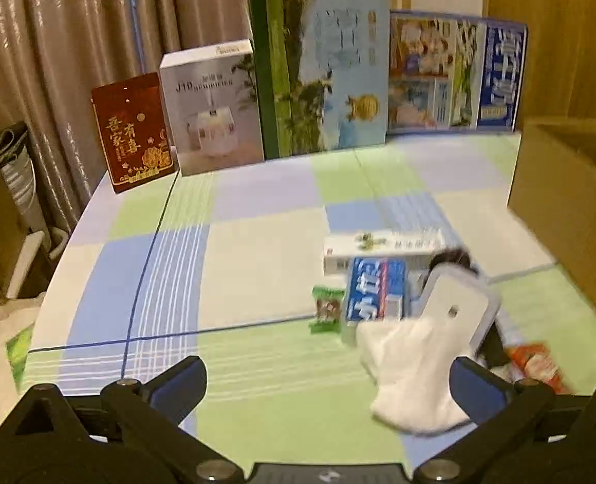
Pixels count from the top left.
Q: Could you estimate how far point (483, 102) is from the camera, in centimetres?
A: about 61.7 centimetres
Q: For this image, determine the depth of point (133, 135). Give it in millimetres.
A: about 529 millimetres
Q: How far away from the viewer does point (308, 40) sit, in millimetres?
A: about 492 millimetres
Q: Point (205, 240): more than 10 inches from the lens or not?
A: yes
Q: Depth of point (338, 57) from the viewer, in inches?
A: about 20.3 inches
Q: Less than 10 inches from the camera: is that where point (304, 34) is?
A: no
